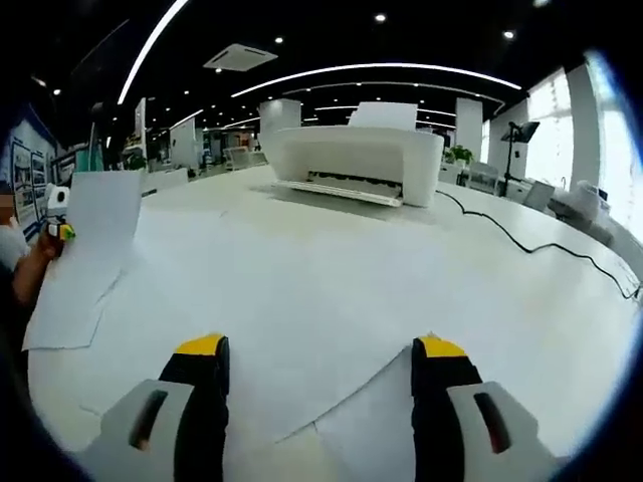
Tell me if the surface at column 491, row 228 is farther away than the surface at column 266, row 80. no
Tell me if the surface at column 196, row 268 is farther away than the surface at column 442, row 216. no
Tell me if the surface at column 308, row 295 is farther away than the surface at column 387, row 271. no
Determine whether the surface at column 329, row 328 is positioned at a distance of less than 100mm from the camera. no
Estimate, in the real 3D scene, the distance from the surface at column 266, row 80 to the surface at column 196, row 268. They're about 5313mm apart.
